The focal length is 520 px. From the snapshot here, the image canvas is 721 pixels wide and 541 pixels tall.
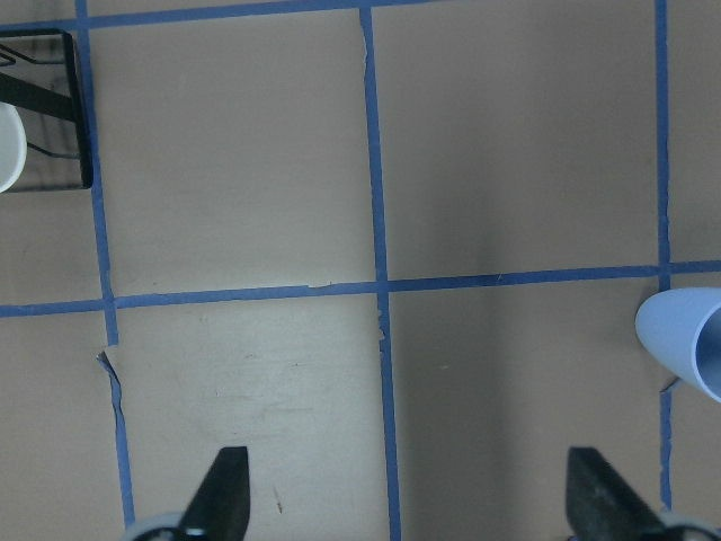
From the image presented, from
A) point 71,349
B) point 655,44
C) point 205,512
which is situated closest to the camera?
point 205,512

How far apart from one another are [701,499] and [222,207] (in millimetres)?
493

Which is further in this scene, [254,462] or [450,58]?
[254,462]

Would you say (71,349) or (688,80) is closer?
(688,80)

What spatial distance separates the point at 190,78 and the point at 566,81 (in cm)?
31.4

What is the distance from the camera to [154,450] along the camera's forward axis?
0.47 m

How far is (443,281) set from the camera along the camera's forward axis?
450 mm

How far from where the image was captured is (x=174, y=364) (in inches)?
18.19

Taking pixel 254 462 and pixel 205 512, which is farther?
pixel 254 462

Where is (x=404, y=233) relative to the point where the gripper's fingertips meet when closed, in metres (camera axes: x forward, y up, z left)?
(0.288, 0.091, -0.023)

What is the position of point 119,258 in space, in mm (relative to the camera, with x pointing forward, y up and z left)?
(455, 12, 212)

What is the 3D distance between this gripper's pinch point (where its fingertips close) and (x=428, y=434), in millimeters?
316

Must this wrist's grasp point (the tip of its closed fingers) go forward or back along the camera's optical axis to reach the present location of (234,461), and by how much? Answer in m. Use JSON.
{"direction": "back", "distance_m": 0.025}

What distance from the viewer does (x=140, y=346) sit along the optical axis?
0.46 metres

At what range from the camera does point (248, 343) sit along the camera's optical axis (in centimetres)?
45.9

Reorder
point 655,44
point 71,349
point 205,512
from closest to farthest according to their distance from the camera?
point 205,512
point 655,44
point 71,349

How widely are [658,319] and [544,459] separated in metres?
0.16

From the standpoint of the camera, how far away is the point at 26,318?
461 millimetres

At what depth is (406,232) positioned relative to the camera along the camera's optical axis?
44.8 cm

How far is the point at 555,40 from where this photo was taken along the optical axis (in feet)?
1.41

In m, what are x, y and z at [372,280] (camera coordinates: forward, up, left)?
(0.452, -0.006, -0.008)

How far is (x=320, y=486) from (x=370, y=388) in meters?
0.10

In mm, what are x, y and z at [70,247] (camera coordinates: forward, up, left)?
(455, 22, 256)

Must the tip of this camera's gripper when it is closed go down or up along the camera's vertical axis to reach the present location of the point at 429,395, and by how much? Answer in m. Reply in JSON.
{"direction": "down", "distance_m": 0.050}

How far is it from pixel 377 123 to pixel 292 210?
0.338 feet

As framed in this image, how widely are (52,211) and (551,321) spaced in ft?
1.45

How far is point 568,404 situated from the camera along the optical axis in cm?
45.6
